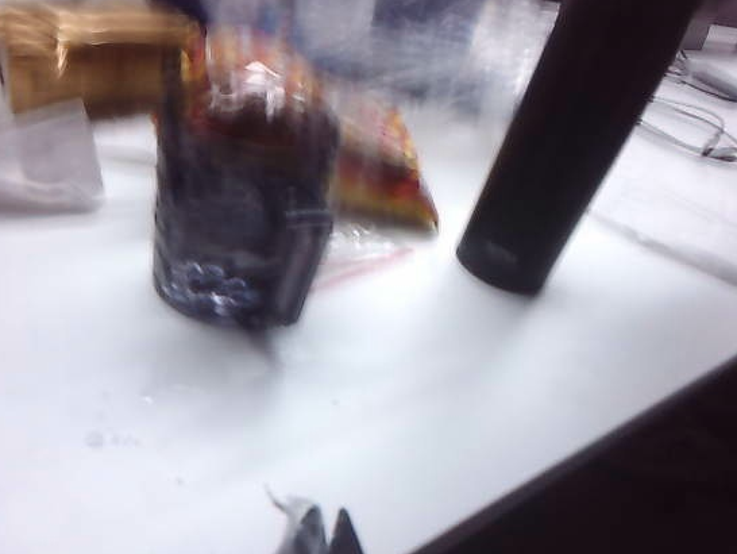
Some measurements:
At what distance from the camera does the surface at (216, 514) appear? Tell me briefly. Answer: Around 21.9cm.
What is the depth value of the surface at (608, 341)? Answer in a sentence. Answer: Its depth is about 36.8cm.
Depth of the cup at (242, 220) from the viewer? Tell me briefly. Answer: 25.4cm or so.
